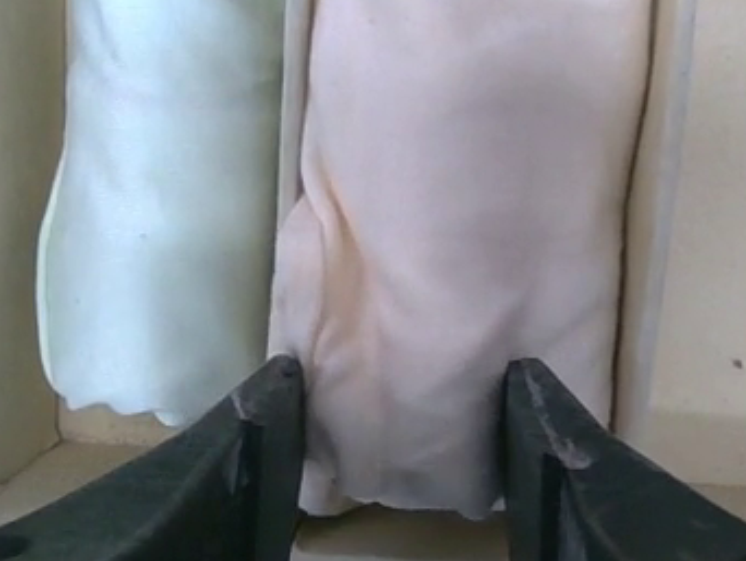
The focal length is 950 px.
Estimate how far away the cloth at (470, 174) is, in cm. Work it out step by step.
Physical span ~ 5.1 cm
Opposite edges: (301, 156), (624, 191)
Span in pixels = sqrt((624 - 301)**2 + (191 - 156)**2) = 325 px
Depth = focal length * physical span / span in pixels = 950 * 5.1 / 325 = 14.9 cm
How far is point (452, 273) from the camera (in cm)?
14.3
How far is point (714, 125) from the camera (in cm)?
19.3
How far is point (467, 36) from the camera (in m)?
0.138
